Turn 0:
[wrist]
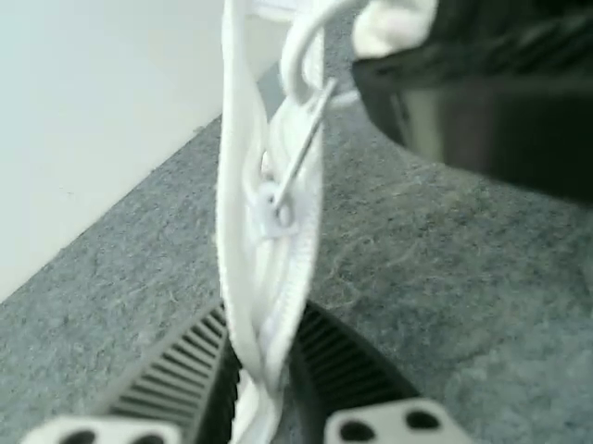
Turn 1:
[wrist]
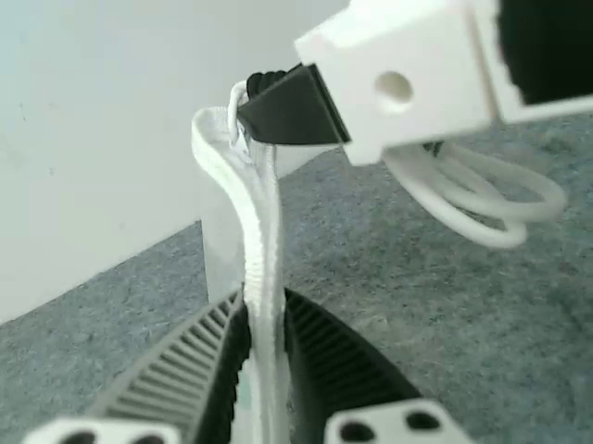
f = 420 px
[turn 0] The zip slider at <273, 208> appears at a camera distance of 10.7 cm.
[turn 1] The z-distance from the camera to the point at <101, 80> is 41.0 cm.
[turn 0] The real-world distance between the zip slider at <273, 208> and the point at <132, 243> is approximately 28.3 cm.
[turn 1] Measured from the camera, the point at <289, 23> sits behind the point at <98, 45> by 8.3 cm.
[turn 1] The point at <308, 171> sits 47.2 cm from the camera.
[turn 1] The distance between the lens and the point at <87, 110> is 41.8 cm.
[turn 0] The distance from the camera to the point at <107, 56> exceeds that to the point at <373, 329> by 15.7 cm.
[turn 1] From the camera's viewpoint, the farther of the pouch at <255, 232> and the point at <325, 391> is the pouch at <255, 232>.
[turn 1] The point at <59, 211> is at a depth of 46.3 cm.
